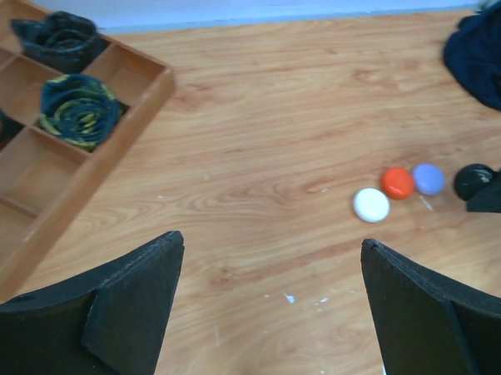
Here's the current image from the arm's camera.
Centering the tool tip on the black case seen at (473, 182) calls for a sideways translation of 23.6 cm to the right.
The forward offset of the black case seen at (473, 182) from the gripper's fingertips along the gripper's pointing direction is 18.7 cm.
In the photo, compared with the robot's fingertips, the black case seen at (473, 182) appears higher.
